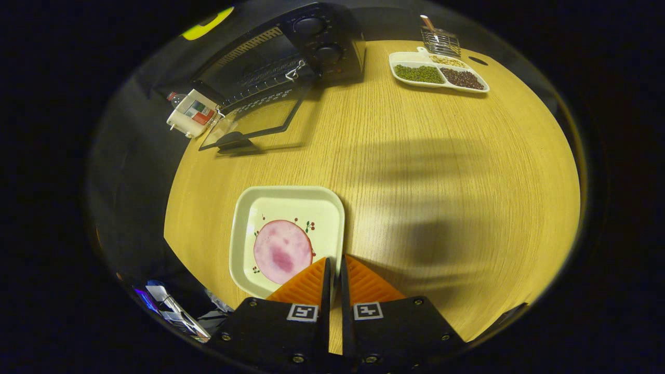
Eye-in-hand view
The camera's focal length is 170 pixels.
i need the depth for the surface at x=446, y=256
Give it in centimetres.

10.8

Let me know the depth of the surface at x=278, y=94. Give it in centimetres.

21.4

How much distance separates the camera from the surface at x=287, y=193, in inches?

6.9

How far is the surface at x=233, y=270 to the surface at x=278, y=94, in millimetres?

298

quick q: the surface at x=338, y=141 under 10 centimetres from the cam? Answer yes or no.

No

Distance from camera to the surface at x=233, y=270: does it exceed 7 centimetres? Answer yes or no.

Yes

